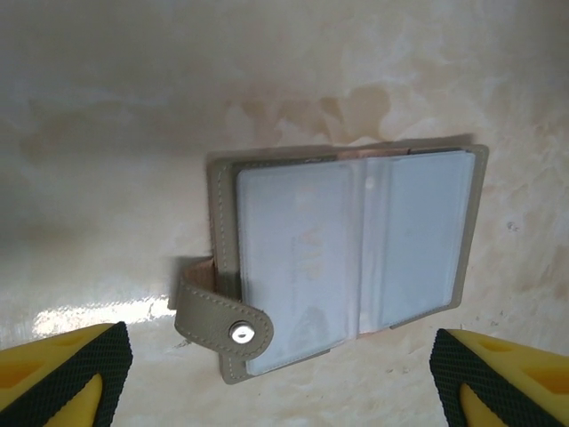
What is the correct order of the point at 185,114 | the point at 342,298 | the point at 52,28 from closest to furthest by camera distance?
the point at 52,28 → the point at 185,114 → the point at 342,298

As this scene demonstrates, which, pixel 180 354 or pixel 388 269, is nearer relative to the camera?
pixel 180 354

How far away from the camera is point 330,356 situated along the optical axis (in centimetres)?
19.1

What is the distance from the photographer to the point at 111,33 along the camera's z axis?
0.11 m

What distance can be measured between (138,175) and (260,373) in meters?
0.10

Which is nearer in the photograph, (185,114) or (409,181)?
(185,114)

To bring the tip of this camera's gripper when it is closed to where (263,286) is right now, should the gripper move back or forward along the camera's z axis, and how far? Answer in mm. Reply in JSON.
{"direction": "forward", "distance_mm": 56}

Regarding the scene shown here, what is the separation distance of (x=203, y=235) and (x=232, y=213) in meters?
0.01

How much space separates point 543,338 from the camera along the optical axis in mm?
308

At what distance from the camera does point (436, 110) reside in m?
0.18

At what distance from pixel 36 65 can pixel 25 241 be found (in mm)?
56

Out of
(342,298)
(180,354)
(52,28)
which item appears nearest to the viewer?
(52,28)

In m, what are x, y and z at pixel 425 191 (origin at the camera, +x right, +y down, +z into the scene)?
(0.078, -0.013, 0.184)

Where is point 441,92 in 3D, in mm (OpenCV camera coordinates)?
(85, -65, 182)

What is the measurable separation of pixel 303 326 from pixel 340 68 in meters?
0.12

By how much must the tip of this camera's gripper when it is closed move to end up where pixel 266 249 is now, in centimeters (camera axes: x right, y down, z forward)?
(-0.6, -2.0, 5.3)

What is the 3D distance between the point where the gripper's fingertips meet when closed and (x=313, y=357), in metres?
0.10

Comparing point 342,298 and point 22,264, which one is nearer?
point 22,264

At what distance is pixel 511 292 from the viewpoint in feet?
0.86

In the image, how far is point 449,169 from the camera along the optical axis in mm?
191

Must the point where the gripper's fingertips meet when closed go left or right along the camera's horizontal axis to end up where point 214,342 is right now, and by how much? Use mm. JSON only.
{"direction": "left", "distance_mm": 26}

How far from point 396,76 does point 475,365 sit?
5.32 inches

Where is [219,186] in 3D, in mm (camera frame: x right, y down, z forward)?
(-23, -12, 139)

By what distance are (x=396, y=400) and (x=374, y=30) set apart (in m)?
0.22

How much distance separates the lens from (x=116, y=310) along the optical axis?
0.436 ft

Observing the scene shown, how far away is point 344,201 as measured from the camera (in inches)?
6.33

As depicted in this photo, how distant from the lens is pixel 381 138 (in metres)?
0.17
